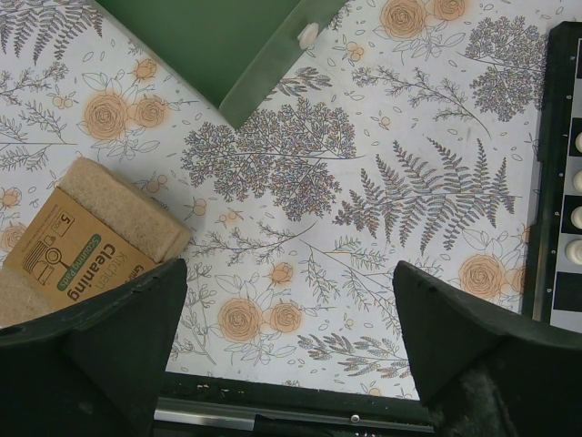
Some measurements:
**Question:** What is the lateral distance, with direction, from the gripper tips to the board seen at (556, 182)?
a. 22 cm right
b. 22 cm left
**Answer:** a. 22 cm right

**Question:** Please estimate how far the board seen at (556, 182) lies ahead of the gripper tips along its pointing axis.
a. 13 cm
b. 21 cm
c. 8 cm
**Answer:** a. 13 cm

